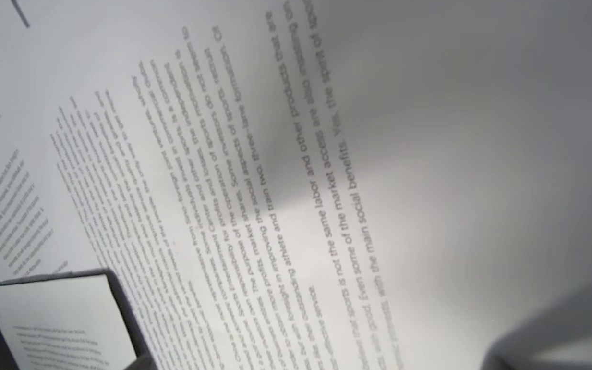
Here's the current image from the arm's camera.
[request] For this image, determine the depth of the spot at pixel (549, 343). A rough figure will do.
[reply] approx. 8 cm
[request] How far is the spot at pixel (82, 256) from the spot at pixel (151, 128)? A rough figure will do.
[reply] approx. 11 cm
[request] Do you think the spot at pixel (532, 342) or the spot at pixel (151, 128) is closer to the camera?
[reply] the spot at pixel (532, 342)
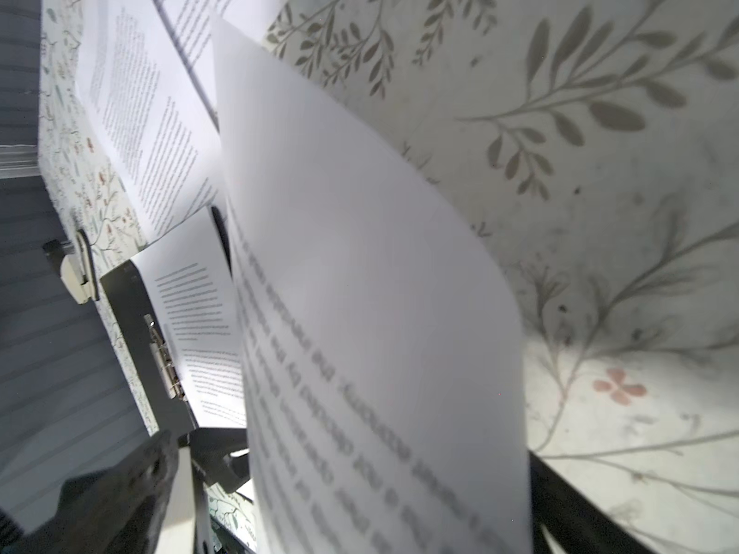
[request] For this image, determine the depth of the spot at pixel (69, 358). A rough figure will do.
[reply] approx. 61 cm
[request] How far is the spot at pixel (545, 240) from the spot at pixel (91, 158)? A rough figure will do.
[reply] approx. 51 cm
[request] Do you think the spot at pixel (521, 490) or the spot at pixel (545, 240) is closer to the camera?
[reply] the spot at pixel (521, 490)
